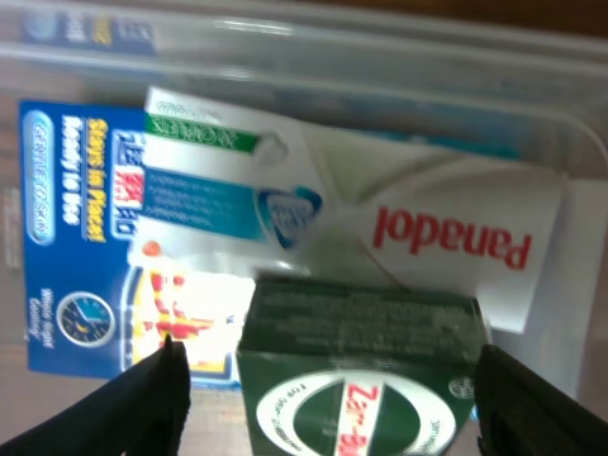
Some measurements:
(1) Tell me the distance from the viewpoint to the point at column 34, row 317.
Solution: Roughly 0.153 metres.
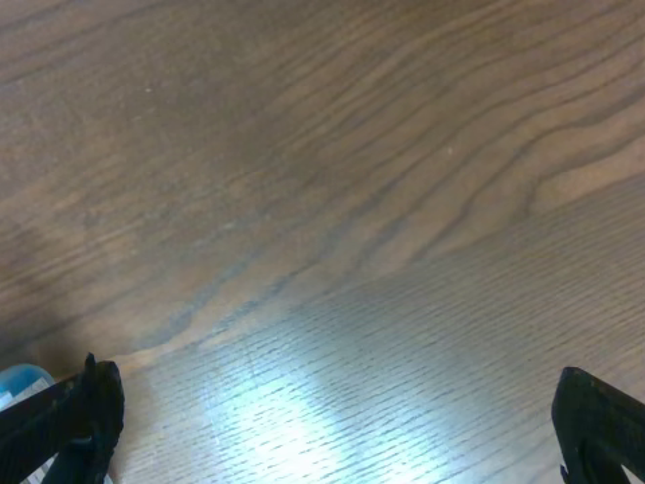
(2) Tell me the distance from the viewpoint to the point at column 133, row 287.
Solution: Roughly 0.272 metres.
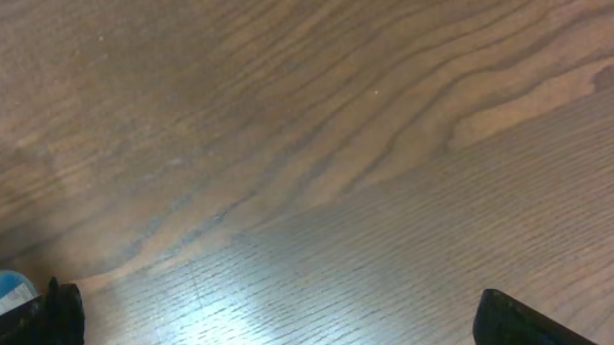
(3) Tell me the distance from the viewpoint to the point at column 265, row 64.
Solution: Roughly 0.254 metres.
